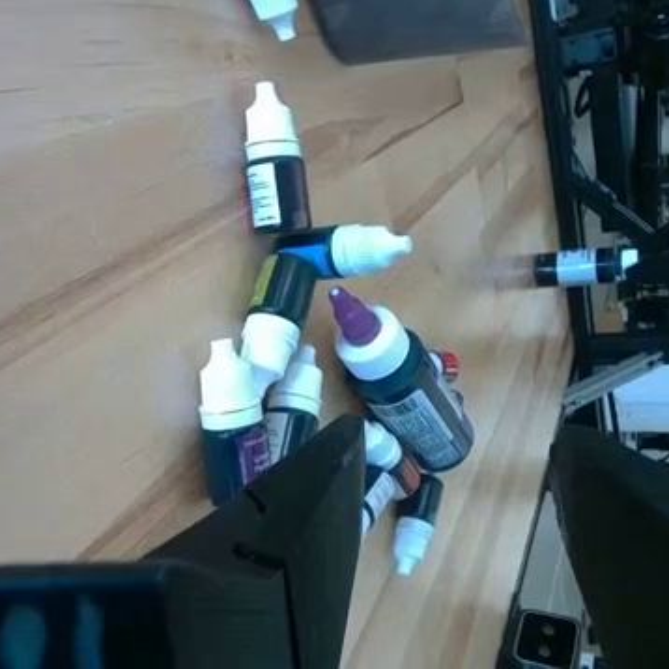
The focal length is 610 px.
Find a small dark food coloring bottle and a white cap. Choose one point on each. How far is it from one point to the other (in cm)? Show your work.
Small dark food coloring bottle: pixel (423, 507), depth ≈ 23.5 cm
White cap: pixel (230, 397), depth ≈ 14.5 cm
Offset across the image ≈ 7.1 cm
Depth offset = 23.5 - 14.5 = 9.0 cm
Straight-line distance = √(offset across the image² + depth offset²) = √(7.1² + 9.0²) = 11.5 cm
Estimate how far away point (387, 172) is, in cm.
25.2
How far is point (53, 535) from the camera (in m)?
0.117
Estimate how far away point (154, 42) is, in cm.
13.9
